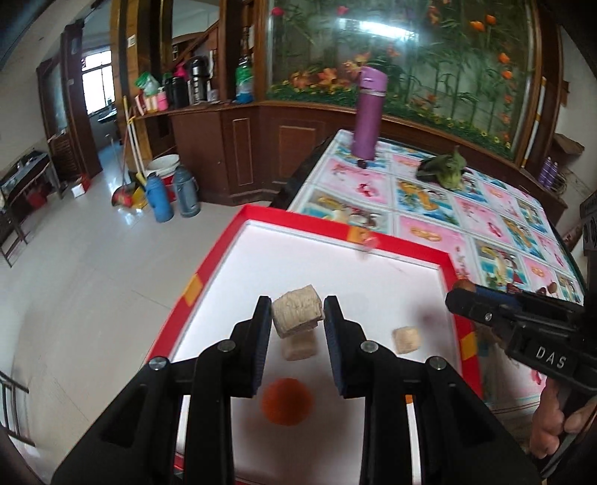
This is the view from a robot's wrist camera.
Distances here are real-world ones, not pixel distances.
The Euclidean distance from point [381, 307] to point [115, 209] measures 225 cm.
From the viewpoint of this photo, point [115, 209] is 160 cm away.
Comparing how far point [381, 238] and point [401, 168] are from the camera, the nearer is point [381, 238].
In camera coordinates, point [318, 279] has a depth of 23 cm.
Seen from the camera, point [381, 307] lies at a depth of 21 cm.
